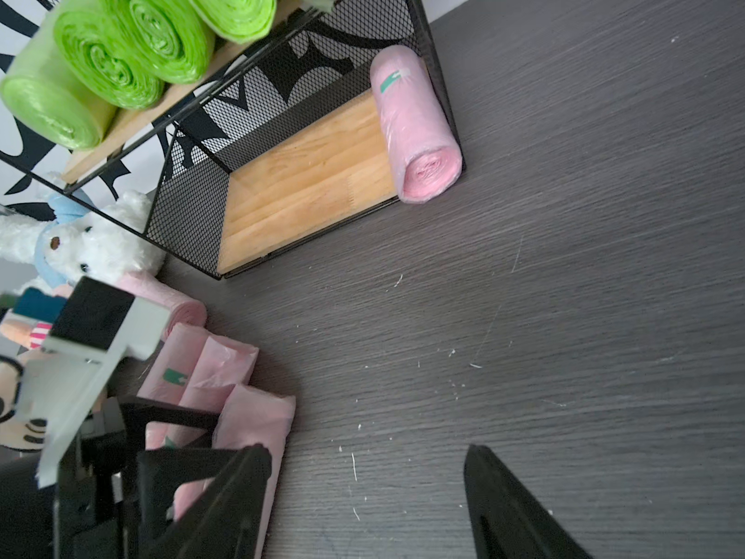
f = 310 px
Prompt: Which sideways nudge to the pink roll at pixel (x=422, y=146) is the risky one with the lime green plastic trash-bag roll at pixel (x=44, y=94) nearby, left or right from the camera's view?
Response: left

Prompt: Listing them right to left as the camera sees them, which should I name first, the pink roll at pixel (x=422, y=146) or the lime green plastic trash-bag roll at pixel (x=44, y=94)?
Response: the pink roll

